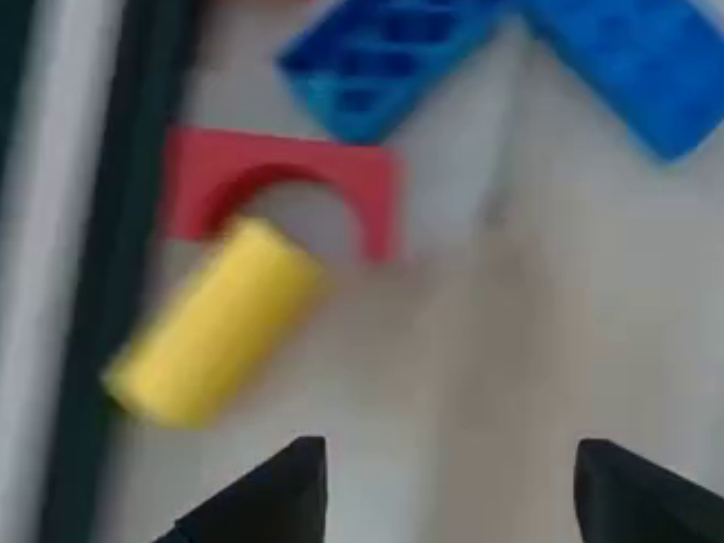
Can you estimate how long the yellow cylinder @ (184, 366) is? A rough figure will do.
6 centimeters
Roughly how far is the red arch block @ (229, 162) from the yellow cylinder @ (184, 366) in the actual scene? A rough figure will do.
6 centimeters
